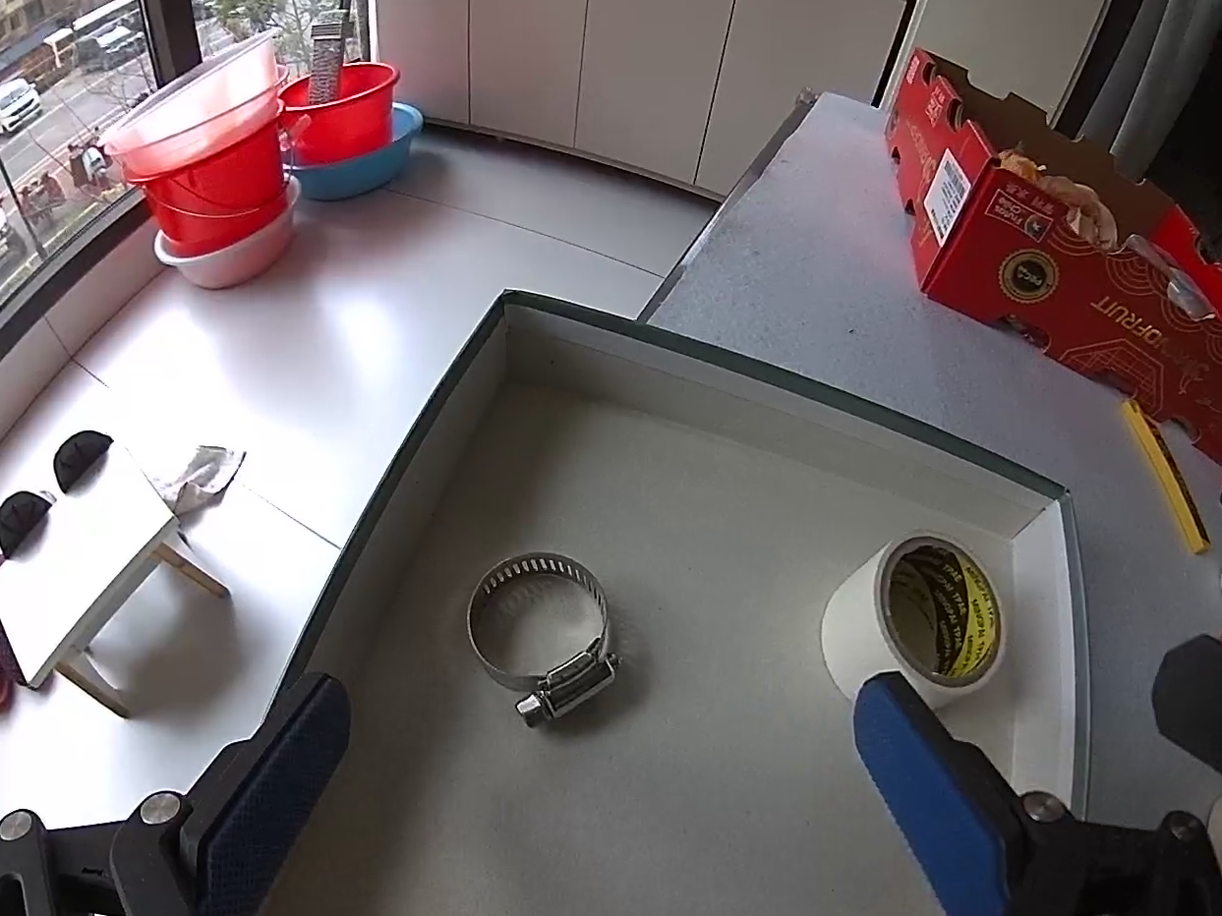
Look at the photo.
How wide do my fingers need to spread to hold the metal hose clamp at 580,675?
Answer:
3.6cm
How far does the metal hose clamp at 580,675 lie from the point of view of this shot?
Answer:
14.0cm
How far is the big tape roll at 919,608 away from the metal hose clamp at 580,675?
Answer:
10.7cm
